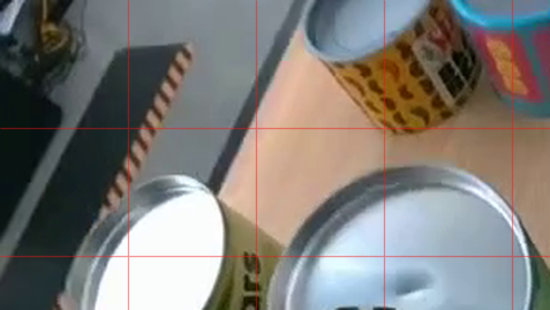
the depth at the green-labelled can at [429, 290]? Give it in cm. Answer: Roughly 13.8 cm.
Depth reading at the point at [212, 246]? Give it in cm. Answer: I'd say 18.3 cm.
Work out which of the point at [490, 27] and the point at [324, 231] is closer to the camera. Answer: Closer: the point at [324, 231]
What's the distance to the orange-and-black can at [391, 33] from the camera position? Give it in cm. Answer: It's about 24.5 cm away.
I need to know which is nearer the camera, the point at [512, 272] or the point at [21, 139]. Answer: The nearer one is the point at [512, 272].
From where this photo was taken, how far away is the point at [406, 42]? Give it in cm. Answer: 24.5 cm from the camera.
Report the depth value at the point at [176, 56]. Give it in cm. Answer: I'd estimate 234.9 cm.
